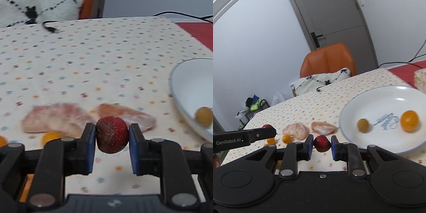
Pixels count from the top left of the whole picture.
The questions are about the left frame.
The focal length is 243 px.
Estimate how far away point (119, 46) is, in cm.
46.6
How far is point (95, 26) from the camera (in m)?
0.525
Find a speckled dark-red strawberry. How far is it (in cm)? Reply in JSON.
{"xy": [112, 138], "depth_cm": 14.6}
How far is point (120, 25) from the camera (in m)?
0.557
